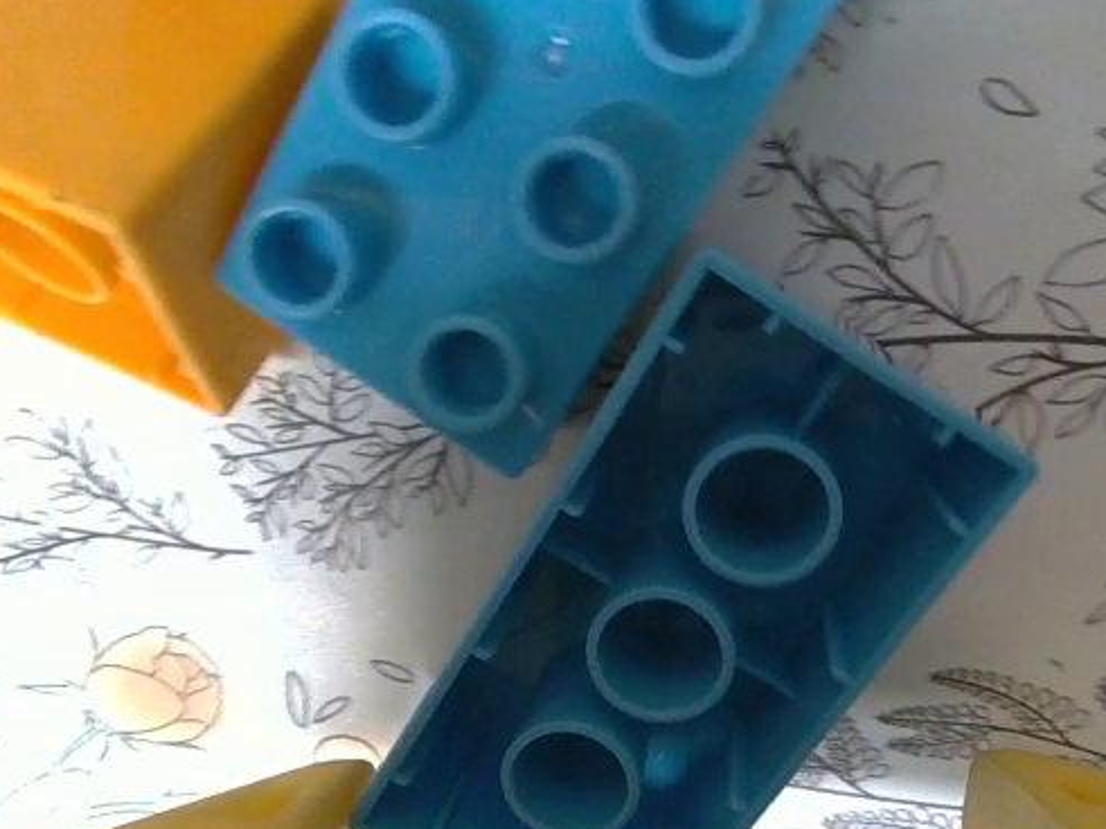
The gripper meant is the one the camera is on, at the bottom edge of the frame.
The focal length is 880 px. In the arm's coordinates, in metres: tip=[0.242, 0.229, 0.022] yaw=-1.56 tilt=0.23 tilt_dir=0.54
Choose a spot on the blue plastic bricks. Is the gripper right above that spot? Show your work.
Blue plastic bricks: pixel (681, 643)
Spot straight below the gripper: (675, 796)
Gap right in the picture ≈ 0.001 m
Gap up in the picture ≈ 0.020 m
Picture right, in the arm's axes = (cos(yaw), sin(yaw)) = (cos(-1.56), sin(-1.56)) = (0.011, -1.000)
Picture up, in the arm's axes = (-sin(yaw), cos(yaw)) = (1.000, 0.011)
Move = gap right · picture right + gap up · picture up = 0.001 · (0.011, -1.000) + 0.020 · (1.000, 0.011) = (0.020, -0.001) m
Goal = tip + move = (0.242, 0.229) + (0.020, -0.001) = (0.262, 0.228) m
Length of the move = √(0.020² + (-0.001)²) = 0.02002 m
Lined up (within 0.02 m)? 0.02002 ≥ 0.02, so no
